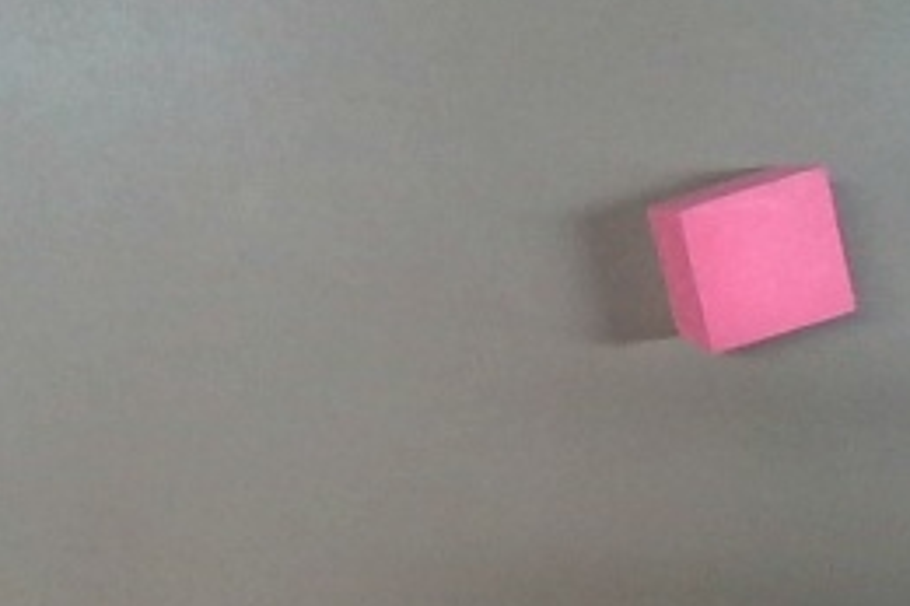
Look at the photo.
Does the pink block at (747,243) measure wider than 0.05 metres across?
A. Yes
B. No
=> A. Yes
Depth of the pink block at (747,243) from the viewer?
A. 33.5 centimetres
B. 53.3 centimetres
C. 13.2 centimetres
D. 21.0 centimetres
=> B. 53.3 centimetres
